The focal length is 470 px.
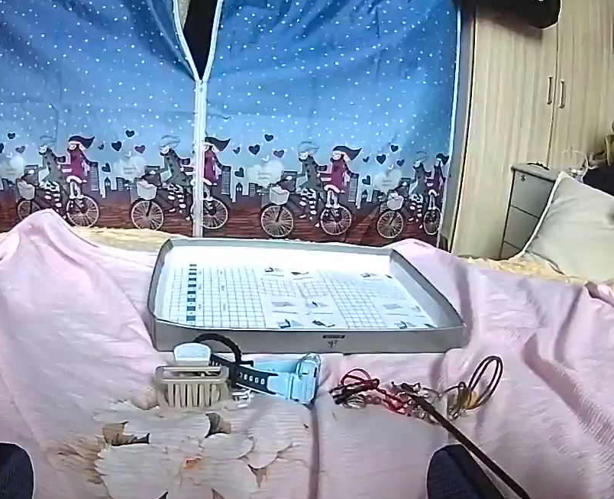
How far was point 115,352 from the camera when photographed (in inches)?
16.04

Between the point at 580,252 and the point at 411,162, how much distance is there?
1.936 feet

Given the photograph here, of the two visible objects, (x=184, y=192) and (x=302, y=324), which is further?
(x=184, y=192)

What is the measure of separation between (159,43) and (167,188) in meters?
0.416

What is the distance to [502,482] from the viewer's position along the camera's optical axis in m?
0.298

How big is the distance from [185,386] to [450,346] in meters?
0.310

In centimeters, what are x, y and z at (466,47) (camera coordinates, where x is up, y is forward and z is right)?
(67.0, 139.1, 54.5)

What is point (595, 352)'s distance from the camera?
1.735ft

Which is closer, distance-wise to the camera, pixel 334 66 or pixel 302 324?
pixel 302 324

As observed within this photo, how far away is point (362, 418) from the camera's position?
1.187 ft

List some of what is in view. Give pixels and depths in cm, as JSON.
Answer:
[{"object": "tray", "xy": [448, 332], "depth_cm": 51.0}]

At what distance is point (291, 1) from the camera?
122.1 cm

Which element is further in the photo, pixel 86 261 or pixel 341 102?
pixel 341 102

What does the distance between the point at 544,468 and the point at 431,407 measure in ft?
0.380

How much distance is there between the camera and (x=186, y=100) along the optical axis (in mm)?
1212

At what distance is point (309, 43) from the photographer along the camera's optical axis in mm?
1252

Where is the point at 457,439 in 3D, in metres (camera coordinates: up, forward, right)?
(-0.148, 0.345, 0.127)

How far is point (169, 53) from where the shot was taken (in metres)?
1.175
